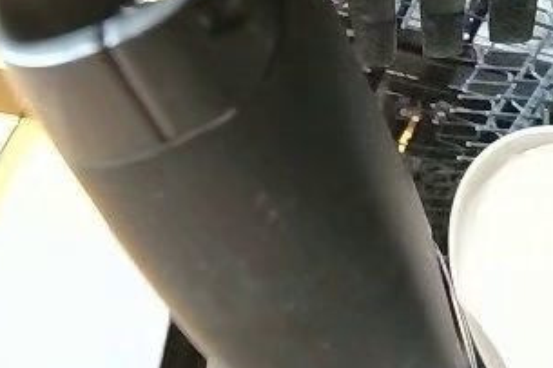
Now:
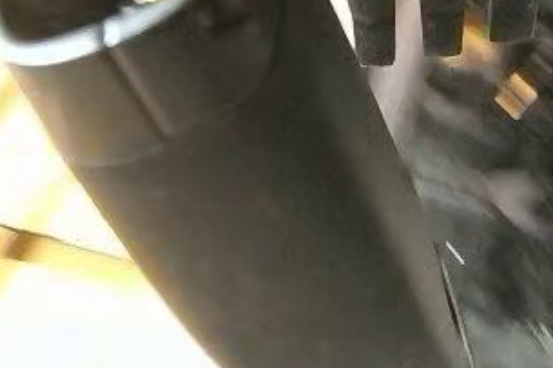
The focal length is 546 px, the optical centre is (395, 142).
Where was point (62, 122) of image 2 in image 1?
on the gripper
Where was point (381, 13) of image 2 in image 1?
on the gripper
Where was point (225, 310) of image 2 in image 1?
on the gripper
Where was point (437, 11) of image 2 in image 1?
on the gripper
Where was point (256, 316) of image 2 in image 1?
on the gripper
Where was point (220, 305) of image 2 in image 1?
on the gripper
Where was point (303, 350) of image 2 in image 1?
on the gripper
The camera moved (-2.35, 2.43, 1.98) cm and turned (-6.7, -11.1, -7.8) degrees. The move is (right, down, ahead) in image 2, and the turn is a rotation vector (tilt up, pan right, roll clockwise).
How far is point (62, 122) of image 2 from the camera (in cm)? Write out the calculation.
Match in image 1: it moves with the camera, so can't triangulate
Estimated depth ≈ 5.2 cm
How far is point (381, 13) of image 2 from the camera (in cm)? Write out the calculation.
Match in image 1: it moves with the camera, so can't triangulate
Estimated depth ≈ 16.2 cm
